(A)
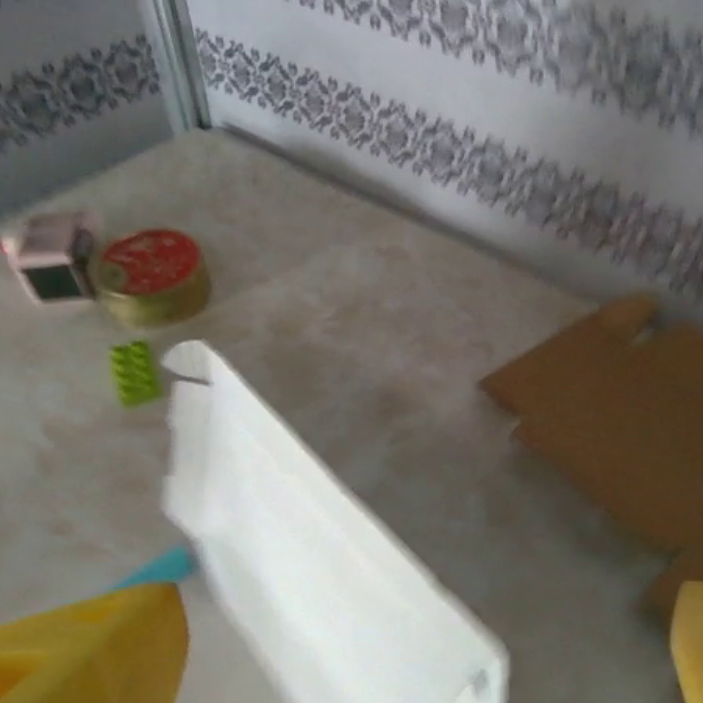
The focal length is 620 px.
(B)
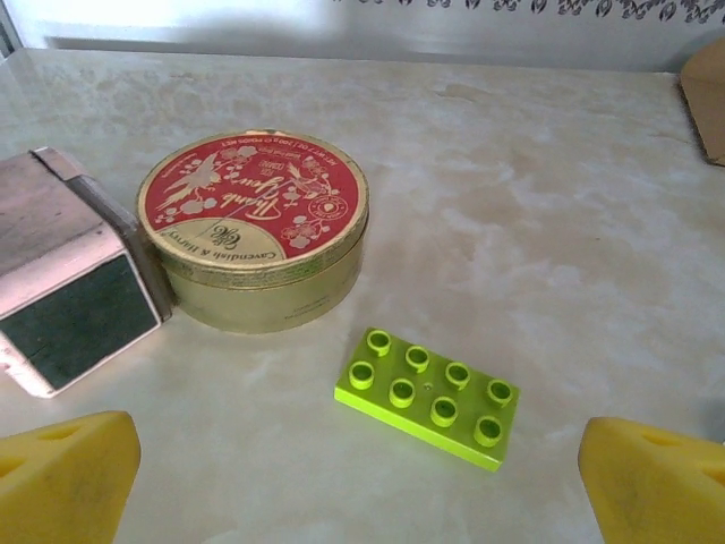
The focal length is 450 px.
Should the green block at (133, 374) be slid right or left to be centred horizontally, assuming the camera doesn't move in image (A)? right
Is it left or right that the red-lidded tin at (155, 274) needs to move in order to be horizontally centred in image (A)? right
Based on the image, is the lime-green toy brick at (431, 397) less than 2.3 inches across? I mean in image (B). yes
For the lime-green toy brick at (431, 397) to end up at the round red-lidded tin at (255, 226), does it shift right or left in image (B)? left
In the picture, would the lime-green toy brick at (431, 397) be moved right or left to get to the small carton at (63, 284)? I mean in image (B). left
